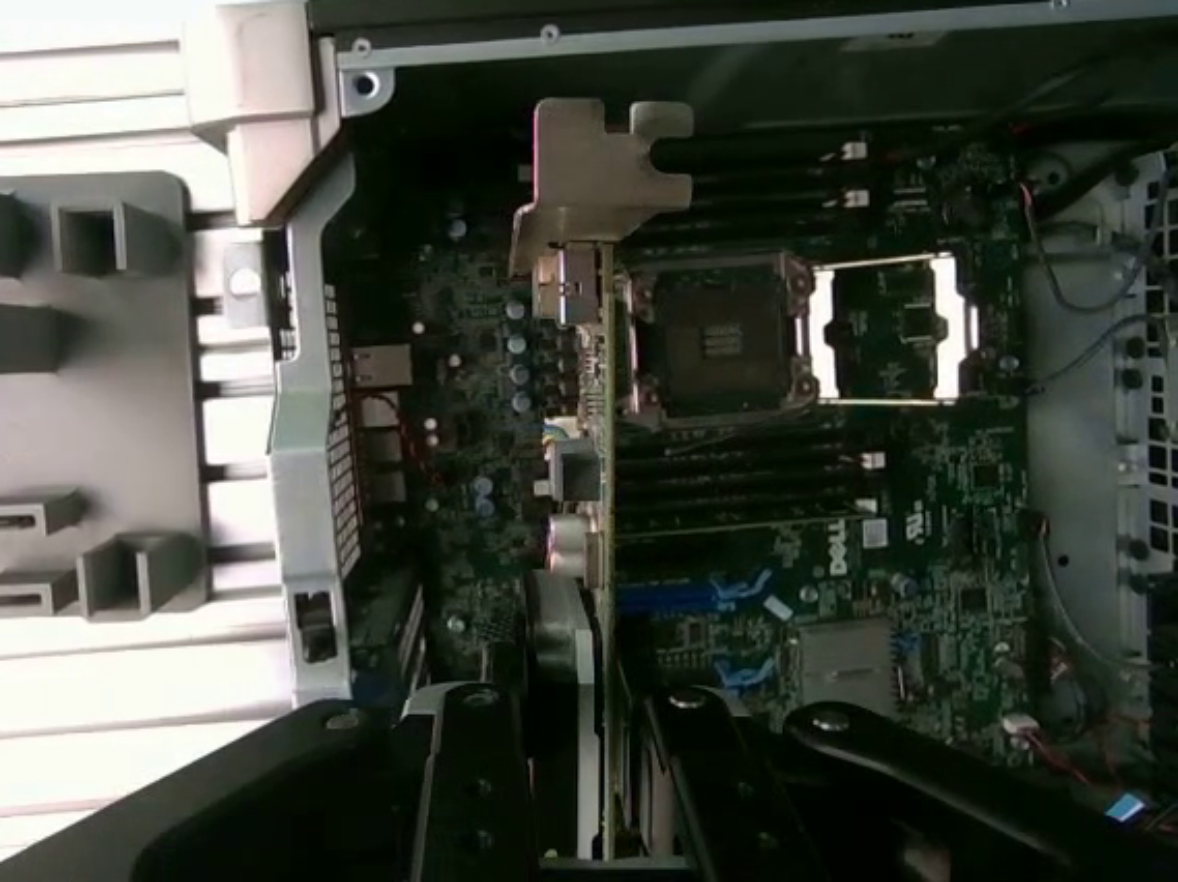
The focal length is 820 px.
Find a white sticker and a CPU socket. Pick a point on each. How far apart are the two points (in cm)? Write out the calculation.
White sticker: pixel (876, 528), depth ≈ 37.8 cm
CPU socket: pixel (719, 328), depth ≈ 36.8 cm
Gap in the image plane ≈ 12.0 cm
Depth gap = 37.8 − 36.8 = 1.0 cm
Total distance = √(gap in the image plane² + depth gap²) = √(12.0² + 1.0²) = 12.0 cm
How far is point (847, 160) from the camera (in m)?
0.353
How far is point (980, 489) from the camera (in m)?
0.379
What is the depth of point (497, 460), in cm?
37.2
